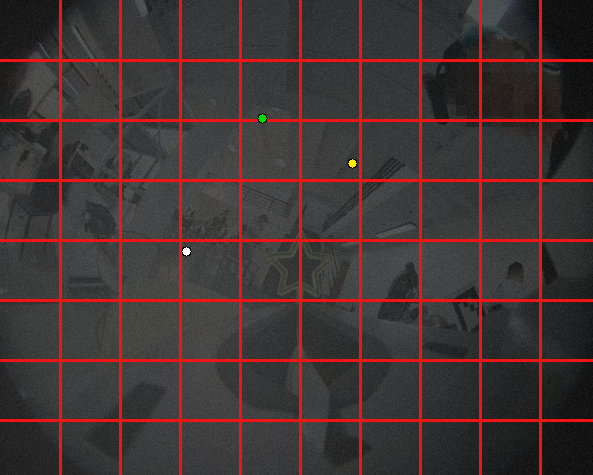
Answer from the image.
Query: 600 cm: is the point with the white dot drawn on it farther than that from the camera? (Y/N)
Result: N
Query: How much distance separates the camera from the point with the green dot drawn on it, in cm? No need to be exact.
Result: 494
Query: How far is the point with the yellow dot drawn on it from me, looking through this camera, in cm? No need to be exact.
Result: 582
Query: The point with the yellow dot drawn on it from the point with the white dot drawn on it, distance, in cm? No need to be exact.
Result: 706
